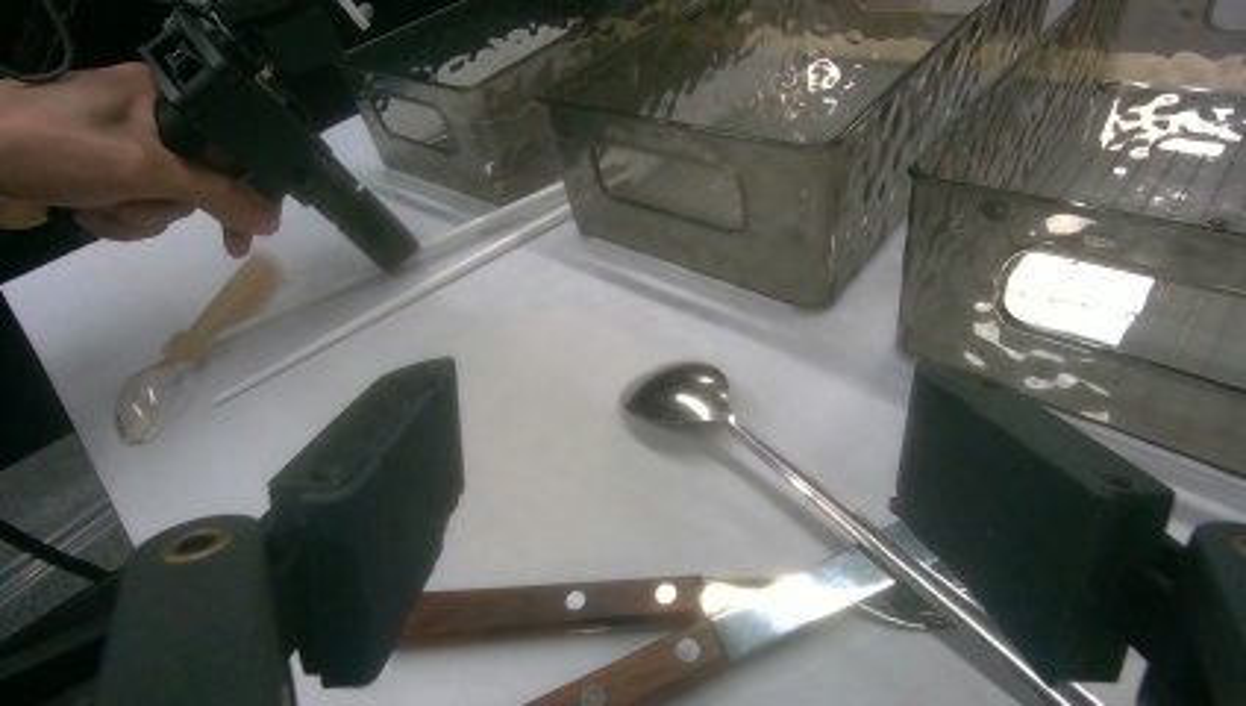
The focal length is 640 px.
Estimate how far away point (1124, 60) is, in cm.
34.8
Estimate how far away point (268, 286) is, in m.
0.37
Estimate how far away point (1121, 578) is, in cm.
6.7
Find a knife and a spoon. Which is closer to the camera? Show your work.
Knife: pixel (812, 595), depth ≈ 17.7 cm
Spoon: pixel (148, 389), depth ≈ 32.1 cm
Depths: 17.7 < 32.1
Answer: knife
